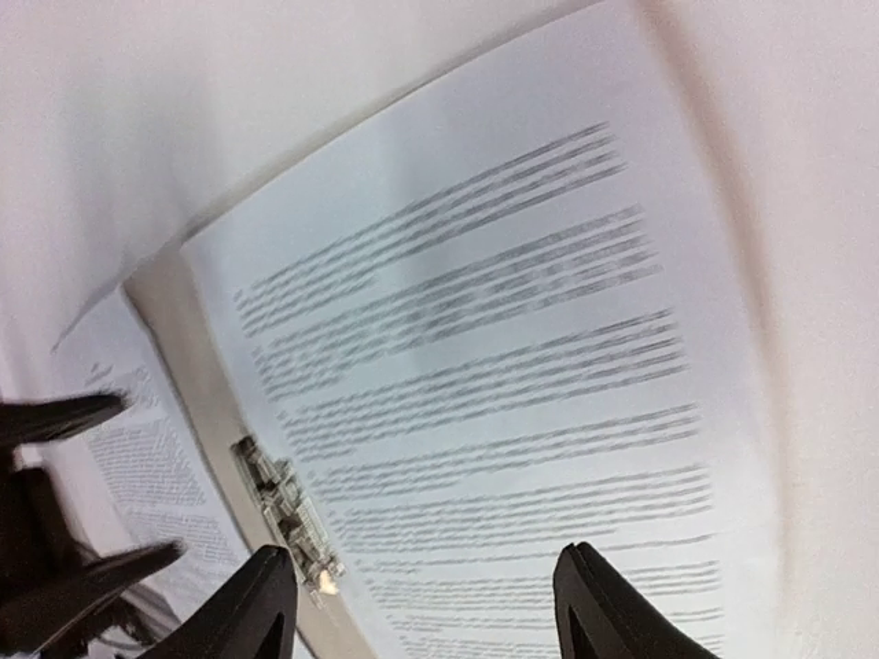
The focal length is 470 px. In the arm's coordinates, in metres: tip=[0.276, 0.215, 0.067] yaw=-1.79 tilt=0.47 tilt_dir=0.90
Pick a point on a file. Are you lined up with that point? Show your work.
File: pixel (510, 343)
Spot straight below the gripper: (513, 433)
Offset right in the image ≈ -0.003 m
Offset up in the image ≈ 0.031 m
Image right, in the arm's axes = (cos(yaw), sin(yaw)) = (cos(-1.79), sin(-1.79)) = (-0.217, -0.976)
Image up, in the arm's axes = (-sin(yaw), cos(yaw)) = (0.976, -0.217)
Move = offset right · image right + offset up · image up = -0.003 · (-0.217, -0.976) + 0.031 · (0.976, -0.217) = (0.031, -0.004) m
Goal = tip + move = (0.276, 0.215) + (0.031, -0.004) = (0.307, 0.211) m
Length of the move = √(0.031² + (-0.004)²) = 0.031 m
Lined up (within 0.02 m)? 0.031 ≥ 0.02, so no
